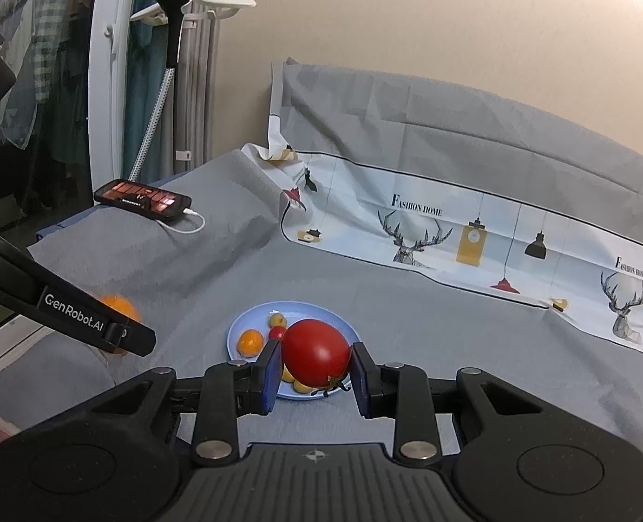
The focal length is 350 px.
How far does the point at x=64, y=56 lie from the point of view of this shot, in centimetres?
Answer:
97.2 cm.
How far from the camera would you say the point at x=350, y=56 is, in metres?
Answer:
0.907 m.
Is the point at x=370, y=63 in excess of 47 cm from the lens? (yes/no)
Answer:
Yes.
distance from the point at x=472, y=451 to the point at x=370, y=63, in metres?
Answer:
1.045 m.
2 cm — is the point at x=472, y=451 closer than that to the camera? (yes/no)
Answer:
No.
